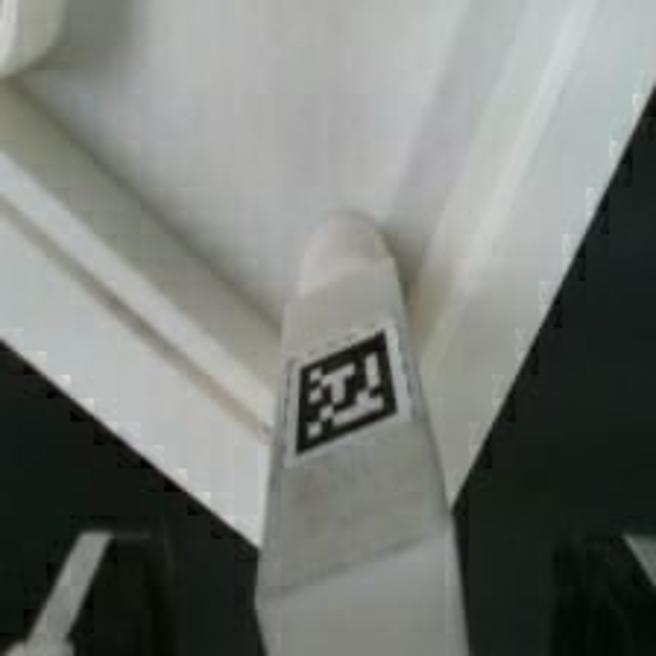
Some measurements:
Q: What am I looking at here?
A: It's a close-up of a white panel's raised-edged corner on a dark surface, with a pale, round-tipped piece carrying a black-and-white square marker pointing into the corner.
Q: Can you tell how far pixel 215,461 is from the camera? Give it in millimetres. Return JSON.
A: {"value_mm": 141}
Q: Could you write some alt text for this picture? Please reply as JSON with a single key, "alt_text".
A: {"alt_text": "A pale bar with a black-and-white square marker reaches over the corner of a white panel with raised edges, against a dark background."}
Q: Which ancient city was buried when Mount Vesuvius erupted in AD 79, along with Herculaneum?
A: Pompeii was buried in that eruption.
